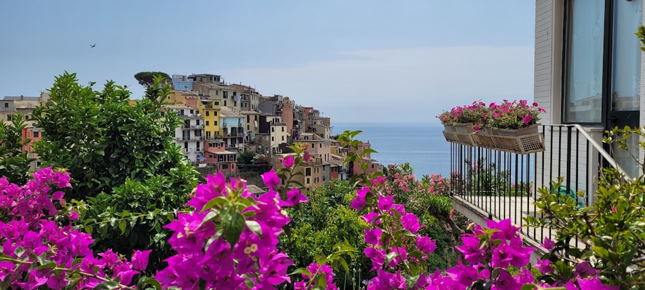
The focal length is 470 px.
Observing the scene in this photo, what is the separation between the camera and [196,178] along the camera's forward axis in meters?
3.04

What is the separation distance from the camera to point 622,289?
974mm

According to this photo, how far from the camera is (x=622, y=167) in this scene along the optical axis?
10.9 ft

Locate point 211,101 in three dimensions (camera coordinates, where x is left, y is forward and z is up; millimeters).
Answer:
(13191, 56125, 5192)

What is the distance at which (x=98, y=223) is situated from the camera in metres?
2.23

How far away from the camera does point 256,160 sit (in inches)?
2061

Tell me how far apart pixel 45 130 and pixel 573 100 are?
4100mm

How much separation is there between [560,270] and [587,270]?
0.06m

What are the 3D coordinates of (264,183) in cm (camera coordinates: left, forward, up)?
(13, 109, -9)

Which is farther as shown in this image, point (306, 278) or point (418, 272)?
point (306, 278)

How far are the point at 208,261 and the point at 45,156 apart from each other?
2848 millimetres

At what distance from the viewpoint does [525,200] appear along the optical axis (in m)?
4.49

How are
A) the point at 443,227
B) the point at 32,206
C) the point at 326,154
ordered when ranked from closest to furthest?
the point at 32,206 → the point at 443,227 → the point at 326,154

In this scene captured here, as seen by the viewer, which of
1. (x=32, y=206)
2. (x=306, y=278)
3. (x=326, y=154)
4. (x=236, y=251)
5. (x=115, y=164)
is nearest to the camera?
(x=236, y=251)

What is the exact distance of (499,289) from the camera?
921 millimetres

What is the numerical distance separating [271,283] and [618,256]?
0.68 m

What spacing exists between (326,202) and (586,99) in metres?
6.01

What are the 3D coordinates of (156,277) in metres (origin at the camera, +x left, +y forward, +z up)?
(0.33, 0.92, -0.26)

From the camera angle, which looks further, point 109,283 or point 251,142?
point 251,142

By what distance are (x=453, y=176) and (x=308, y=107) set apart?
72586mm

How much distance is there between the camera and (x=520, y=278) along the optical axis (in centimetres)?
99

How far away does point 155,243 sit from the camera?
2672 millimetres

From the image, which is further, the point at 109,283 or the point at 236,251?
the point at 109,283
